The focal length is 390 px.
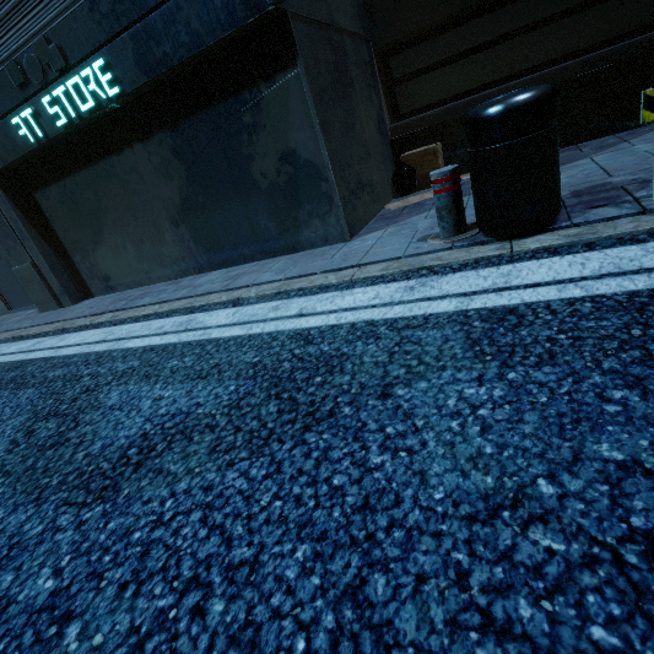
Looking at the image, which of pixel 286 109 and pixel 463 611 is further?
pixel 286 109

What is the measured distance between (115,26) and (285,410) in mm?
4556

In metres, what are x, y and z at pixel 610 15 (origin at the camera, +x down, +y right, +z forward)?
(-3.98, 3.63, 5.39)

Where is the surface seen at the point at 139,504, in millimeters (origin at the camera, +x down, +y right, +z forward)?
(751, -792, 1590)

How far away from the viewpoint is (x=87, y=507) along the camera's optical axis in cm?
168

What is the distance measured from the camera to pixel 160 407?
234 centimetres

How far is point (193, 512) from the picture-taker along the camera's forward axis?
4.79ft

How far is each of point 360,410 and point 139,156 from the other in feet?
16.1

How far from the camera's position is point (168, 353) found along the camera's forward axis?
125 inches

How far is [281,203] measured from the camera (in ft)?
15.3

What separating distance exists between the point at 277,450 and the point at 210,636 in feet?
2.34

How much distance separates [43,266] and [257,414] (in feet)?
21.1

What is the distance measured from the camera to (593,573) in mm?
905

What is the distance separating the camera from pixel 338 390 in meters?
1.93

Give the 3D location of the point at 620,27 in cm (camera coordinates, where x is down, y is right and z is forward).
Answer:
(-384, 377, 541)

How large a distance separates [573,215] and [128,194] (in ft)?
17.2

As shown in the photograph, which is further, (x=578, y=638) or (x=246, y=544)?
(x=246, y=544)

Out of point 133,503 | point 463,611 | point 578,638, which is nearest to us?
point 578,638

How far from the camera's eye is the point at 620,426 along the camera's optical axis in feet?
4.14

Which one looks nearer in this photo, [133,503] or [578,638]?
[578,638]

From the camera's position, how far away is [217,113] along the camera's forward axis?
4.45 meters

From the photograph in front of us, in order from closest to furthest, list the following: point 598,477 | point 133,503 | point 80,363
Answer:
point 598,477, point 133,503, point 80,363

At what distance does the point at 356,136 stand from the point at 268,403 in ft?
13.8
